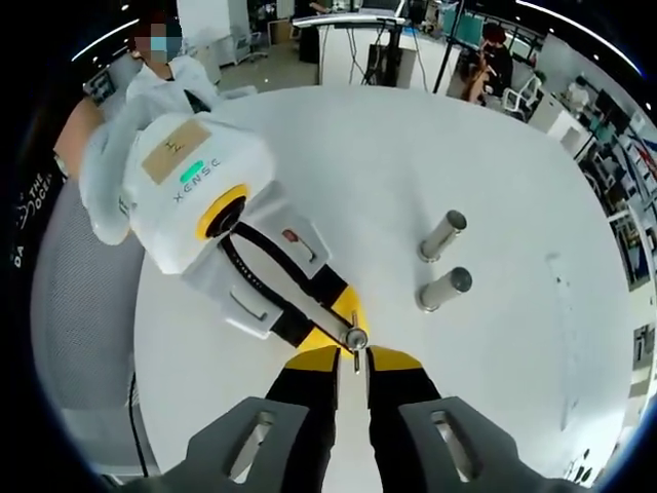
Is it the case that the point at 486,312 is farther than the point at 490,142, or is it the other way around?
the point at 490,142

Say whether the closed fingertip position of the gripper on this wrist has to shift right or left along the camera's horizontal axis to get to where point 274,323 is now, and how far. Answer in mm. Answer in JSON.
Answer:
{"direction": "left", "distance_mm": 46}

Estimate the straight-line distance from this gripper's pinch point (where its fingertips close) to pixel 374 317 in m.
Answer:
0.065

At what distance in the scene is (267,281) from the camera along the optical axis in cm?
19.6

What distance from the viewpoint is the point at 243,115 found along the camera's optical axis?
32.2cm

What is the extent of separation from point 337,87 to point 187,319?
1.605ft

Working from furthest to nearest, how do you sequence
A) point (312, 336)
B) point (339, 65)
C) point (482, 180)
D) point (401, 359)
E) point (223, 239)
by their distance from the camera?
1. point (339, 65)
2. point (482, 180)
3. point (312, 336)
4. point (223, 239)
5. point (401, 359)

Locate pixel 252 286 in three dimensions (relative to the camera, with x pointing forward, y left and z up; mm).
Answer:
(121, 54, -22)

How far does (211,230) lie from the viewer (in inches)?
2.71

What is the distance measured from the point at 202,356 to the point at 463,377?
25.3 centimetres

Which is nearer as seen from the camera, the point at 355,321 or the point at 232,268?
the point at 232,268

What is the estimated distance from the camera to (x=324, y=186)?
24.6 centimetres

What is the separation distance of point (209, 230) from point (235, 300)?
63 mm

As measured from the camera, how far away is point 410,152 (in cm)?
28.1

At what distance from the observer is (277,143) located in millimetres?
280

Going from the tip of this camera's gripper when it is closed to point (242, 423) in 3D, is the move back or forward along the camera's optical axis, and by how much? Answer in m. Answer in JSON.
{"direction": "back", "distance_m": 0.081}

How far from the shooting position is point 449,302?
192mm

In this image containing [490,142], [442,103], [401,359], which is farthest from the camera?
[442,103]

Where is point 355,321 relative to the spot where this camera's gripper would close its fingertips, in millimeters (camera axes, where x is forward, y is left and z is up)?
(19, -5, 12)

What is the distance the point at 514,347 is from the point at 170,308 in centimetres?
38.4

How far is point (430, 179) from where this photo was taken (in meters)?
0.260

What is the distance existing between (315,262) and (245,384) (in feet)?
0.438

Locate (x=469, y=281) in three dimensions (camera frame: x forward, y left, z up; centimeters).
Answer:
(13.4, -9.0, -2.3)

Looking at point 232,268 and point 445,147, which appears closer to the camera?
point 232,268

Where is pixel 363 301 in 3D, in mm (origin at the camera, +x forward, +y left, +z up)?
(192, -19, -46)

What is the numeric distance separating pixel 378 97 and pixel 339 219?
1.042 feet

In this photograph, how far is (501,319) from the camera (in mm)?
183
